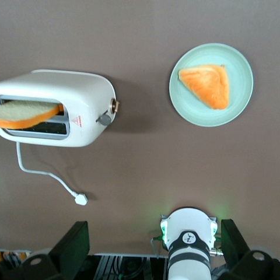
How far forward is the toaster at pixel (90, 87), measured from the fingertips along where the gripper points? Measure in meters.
0.336 meters
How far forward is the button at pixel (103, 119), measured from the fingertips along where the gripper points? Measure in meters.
0.318 meters
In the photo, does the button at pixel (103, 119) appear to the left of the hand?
Yes
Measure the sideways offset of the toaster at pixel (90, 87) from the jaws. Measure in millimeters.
162 millimeters to the left
